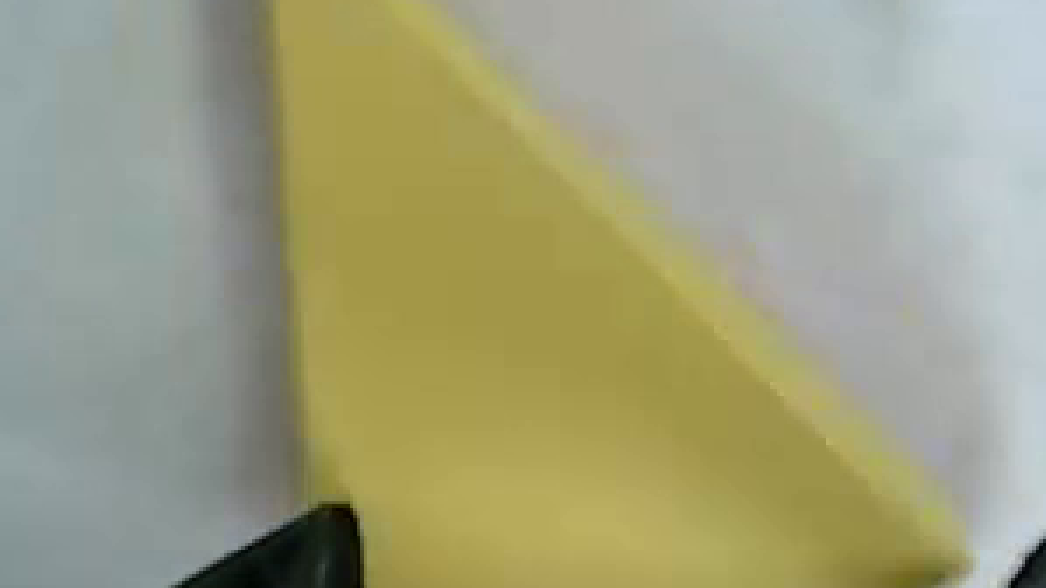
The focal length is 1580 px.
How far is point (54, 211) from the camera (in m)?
0.141
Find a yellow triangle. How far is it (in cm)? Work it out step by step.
Location: (638, 526)
Endpoints: (304, 421), (823, 380)
Span in pixels = √((823 - 304)² + (421 - 380)²) = 521 px
True span ≈ 4.3 cm
Distance from the camera = focal length × true span / span in pixels = 1580 × 4.3 / 521 = 13.0 cm
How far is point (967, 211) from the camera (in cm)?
12.9
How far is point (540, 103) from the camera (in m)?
0.132
